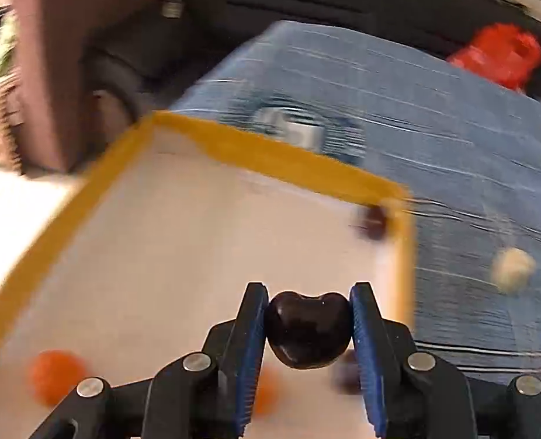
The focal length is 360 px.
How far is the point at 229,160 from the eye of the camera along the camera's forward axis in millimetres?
311

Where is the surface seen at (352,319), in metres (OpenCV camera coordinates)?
(0.025, 0.032, 0.109)

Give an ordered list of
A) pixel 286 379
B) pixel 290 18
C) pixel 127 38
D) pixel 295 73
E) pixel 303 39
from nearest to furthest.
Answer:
pixel 286 379 → pixel 295 73 → pixel 303 39 → pixel 127 38 → pixel 290 18

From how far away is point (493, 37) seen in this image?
92.3cm

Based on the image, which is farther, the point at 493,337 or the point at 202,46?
the point at 202,46

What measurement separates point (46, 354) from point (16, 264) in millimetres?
58

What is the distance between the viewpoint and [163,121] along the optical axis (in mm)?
299

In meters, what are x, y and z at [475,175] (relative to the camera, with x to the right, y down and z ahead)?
(0.241, -0.050, 0.373)

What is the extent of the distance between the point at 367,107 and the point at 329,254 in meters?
0.263

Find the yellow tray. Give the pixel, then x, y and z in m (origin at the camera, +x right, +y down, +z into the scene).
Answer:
(252, 143), at (-0.015, -0.063, 0.298)

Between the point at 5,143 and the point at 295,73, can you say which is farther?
the point at 5,143

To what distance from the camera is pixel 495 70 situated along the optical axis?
35.65 inches

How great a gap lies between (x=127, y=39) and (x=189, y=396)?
1.360 metres

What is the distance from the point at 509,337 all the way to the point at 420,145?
255 millimetres

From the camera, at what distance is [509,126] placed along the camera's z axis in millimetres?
481

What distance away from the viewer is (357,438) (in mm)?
179

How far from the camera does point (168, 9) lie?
4.392 feet

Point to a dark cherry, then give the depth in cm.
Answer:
(308, 329), 10.4 cm

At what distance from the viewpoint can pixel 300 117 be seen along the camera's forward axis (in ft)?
1.319
